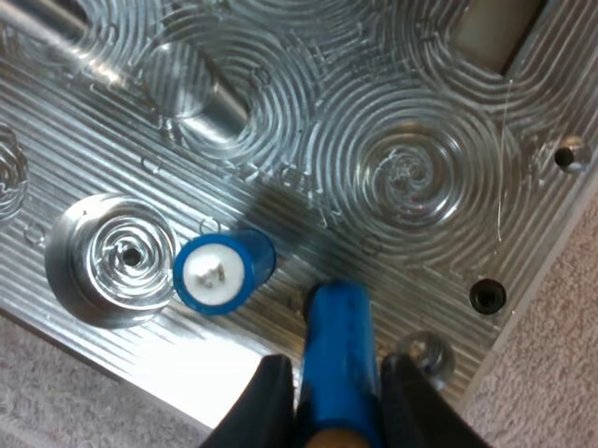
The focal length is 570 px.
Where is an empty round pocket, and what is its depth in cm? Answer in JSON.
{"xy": [110, 257], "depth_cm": 17.4}
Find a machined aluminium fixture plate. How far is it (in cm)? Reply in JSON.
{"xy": [392, 112], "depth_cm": 16.7}
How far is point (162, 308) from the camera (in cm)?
17.3
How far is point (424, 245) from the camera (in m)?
0.168
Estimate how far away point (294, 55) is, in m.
0.167
